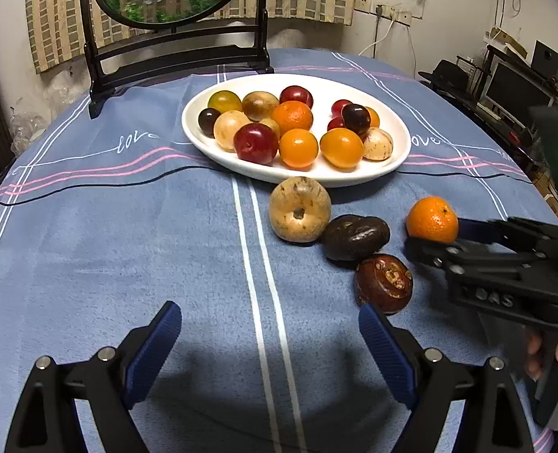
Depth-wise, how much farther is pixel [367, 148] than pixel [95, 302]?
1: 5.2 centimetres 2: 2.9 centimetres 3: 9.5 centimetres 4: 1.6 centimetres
3
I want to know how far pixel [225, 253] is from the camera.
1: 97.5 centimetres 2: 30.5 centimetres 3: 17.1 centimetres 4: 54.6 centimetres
3
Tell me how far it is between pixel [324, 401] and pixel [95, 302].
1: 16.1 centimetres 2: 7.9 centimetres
1
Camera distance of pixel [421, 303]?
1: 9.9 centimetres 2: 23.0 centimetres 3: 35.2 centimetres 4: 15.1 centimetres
4
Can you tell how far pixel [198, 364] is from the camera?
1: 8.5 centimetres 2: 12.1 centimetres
2
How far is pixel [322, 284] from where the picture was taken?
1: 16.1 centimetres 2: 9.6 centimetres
1
